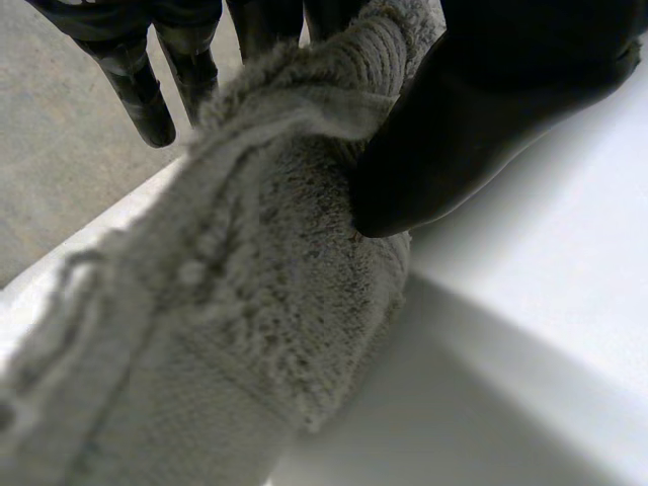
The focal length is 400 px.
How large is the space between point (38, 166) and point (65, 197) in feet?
0.183

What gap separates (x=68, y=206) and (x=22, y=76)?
0.187 m

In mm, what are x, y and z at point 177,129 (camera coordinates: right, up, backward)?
(-243, 194, -654)

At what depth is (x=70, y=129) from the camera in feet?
1.927

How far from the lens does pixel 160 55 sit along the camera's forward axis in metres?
0.606

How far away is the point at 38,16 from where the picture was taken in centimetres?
53.3

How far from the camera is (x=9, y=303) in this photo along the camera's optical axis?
541 mm

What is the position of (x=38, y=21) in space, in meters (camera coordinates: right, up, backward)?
(-0.387, 0.304, -0.534)

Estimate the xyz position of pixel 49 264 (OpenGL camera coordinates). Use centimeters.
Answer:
(-40.7, -2.7, -58.1)

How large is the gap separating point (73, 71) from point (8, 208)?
8.78 inches

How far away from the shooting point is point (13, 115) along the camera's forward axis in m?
0.553

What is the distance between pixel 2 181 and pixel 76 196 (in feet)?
0.303

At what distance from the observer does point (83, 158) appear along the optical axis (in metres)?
0.607

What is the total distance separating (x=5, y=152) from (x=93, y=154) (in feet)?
0.358

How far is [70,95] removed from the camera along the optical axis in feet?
1.885

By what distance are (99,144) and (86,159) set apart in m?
0.031

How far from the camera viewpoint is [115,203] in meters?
0.645

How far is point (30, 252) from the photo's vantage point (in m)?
0.614
